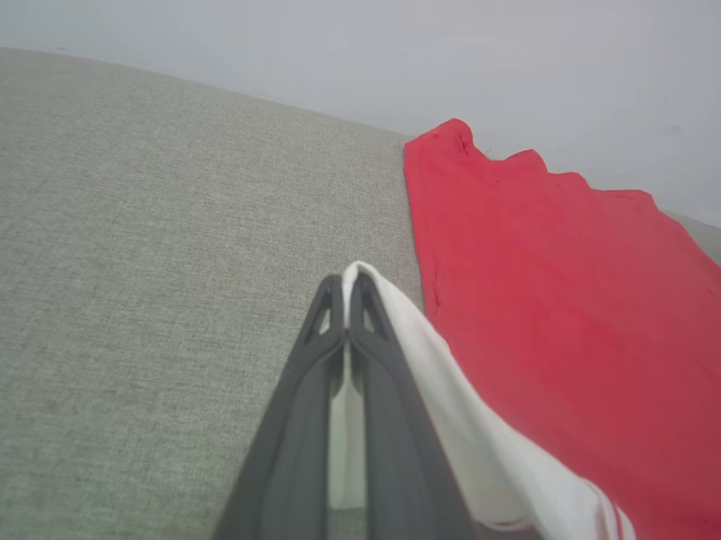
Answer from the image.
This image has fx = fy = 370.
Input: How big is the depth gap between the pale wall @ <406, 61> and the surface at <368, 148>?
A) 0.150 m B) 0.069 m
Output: A
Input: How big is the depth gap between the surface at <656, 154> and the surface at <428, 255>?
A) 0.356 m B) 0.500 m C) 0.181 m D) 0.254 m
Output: A
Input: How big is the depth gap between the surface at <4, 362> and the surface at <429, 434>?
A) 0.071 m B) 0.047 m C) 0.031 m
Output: A
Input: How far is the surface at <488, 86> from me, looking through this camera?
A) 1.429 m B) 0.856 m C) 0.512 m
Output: C
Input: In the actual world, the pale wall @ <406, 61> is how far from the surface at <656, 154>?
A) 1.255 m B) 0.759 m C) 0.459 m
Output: C
